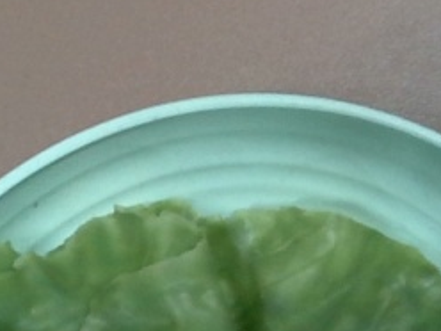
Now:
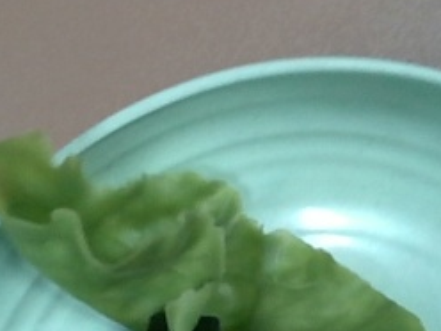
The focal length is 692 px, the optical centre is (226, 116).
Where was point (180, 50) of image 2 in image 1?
[129, 77]
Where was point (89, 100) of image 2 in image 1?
[41, 124]
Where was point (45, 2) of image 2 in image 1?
[0, 29]
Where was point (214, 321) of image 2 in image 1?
moved
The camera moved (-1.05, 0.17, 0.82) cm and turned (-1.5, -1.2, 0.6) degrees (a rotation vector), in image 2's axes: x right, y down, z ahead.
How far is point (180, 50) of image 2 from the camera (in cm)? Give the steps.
In image 1: (129, 77)
Lens distortion: small
Without the rotation = (129, 77) rotated by (1.5, 1.2, -0.6) degrees = (143, 60)
Parallax in x = 143 - 180 = -37 px
Pixels from centre = 143 - 226 = -83 px
Depth = (focal length * move right - pixels from centre * move ahead) / parallax = (692 * (-1.05) - (-83) * 0.82) / (-37) = (-726.6 - (-68.06)) / (-37) = -658.54 / (-37) = 17.8 cm
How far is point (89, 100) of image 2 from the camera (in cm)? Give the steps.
In image 1: (41, 124)
Lens distortion: small
Without the rotation = (41, 124) rotated by (1.5, 1.2, -0.6) degrees = (56, 108)
Parallax in x = 56 - 89 = -33 px
Pixels from centre = 56 - 226 = -170 px
Depth = (focal length * move right - pixels from centre * move ahead) / parallax = (692 * (-1.05) - (-170) * 0.82) / (-33) = (-726.6 - (-139.4)) / (-33) = -587.2 / (-33) = 17.8 cm
